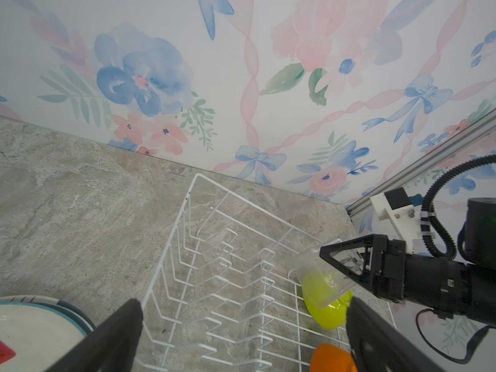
Operator: Answer farther or closer: relative to the camera, which way must the dish rack at <225, 312> move to reach the fruit-printed plate at <3, 337>? Return JSON.
Robot: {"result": "closer"}
Operator: Which direction, right or left, takes the gripper farther from the dish rack at <225, 312>? Return JSON.
Robot: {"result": "right"}
Operator: Would you say the fruit-printed plate at <3, 337> is to the right of my fingertips? Return JSON.
Robot: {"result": false}
Operator: To widen the gap from the dish rack at <225, 312>, which vertical direction should the gripper move in the picture? Return JSON.
Robot: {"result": "up"}
